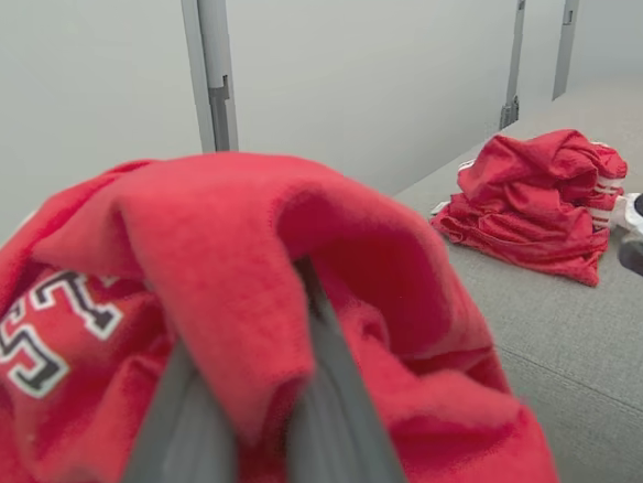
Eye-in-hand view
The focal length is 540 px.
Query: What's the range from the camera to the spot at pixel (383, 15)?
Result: 1.003 metres
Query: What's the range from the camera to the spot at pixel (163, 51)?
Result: 0.648 metres
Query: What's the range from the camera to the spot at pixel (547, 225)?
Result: 0.524 metres
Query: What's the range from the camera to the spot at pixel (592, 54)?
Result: 1.344 metres
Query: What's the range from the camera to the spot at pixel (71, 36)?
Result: 0.546 metres
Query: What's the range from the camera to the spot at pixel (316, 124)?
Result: 0.940 metres
